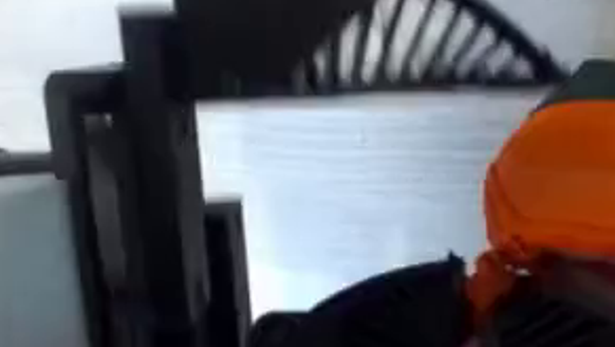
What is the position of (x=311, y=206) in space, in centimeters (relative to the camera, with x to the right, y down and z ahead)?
(0.3, 1.6, 39.3)

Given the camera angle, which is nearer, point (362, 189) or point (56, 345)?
point (56, 345)

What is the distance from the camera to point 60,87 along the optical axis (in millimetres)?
189

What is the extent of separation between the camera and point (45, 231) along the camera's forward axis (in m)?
0.184

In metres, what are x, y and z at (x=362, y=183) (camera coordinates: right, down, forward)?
(0.026, 0.005, 0.370)

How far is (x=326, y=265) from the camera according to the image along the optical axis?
392mm

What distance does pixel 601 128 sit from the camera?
20.7cm

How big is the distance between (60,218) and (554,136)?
0.126m

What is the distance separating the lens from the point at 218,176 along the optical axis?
1.420 ft

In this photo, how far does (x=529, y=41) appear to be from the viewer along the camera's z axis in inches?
12.00

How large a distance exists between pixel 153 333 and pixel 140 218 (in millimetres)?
29

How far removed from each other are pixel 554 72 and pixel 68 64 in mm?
315

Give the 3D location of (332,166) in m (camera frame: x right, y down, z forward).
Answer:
(0.013, -0.004, 0.381)

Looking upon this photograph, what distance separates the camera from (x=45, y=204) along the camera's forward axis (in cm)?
18.4

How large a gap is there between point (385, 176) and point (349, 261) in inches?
1.93

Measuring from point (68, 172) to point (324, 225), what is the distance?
209mm

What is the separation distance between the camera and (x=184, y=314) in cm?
19.5

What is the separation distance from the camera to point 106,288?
198 millimetres

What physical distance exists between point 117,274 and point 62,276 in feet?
0.043
